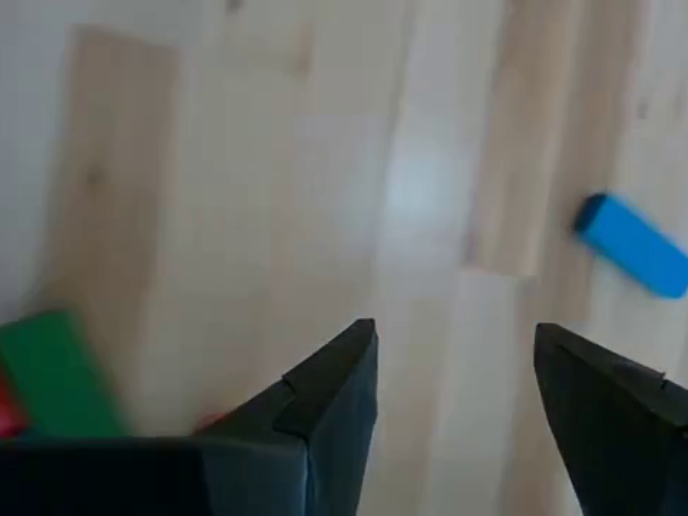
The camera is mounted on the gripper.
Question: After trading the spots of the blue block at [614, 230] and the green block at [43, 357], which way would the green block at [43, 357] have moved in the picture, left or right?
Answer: right

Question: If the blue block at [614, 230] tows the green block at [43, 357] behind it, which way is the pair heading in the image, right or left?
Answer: right

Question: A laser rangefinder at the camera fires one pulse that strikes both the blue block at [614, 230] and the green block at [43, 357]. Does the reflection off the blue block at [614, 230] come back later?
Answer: yes

